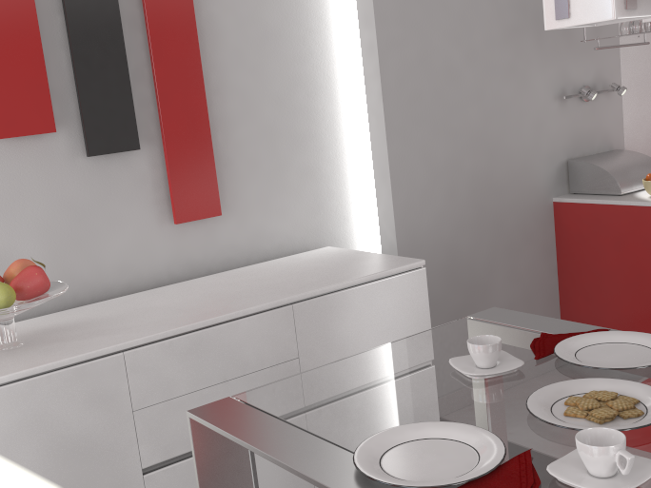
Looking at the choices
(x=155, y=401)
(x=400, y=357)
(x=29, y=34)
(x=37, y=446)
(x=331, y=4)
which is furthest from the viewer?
(x=331, y=4)

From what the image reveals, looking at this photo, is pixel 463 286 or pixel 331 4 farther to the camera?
pixel 463 286

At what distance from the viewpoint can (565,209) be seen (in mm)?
4202

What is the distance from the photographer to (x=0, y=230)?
289 centimetres

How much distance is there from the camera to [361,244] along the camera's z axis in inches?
151

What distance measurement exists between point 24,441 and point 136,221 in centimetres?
108

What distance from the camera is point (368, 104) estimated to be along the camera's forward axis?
3641 mm

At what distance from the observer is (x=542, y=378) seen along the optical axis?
1480mm

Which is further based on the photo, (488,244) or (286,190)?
(488,244)

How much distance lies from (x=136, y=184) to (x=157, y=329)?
2.62ft

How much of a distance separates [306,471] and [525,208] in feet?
10.3

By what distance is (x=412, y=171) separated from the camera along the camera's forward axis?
3694 millimetres

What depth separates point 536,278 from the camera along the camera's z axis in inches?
167

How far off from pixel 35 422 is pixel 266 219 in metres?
1.44

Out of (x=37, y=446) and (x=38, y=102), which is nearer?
(x=37, y=446)

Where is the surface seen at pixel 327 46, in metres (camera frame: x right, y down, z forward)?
(0.01, -0.85, 3.63)

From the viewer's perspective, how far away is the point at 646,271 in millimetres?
3901

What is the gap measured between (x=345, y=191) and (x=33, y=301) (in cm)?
165

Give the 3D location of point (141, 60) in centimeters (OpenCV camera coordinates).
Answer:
(-69, -69, 314)

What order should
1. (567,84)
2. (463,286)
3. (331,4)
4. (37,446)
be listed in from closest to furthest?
(37,446)
(331,4)
(463,286)
(567,84)

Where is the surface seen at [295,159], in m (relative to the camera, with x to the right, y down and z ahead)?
(-0.13, -0.36, 3.58)

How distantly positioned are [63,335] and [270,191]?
1.19 metres

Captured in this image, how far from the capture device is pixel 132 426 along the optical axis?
250cm
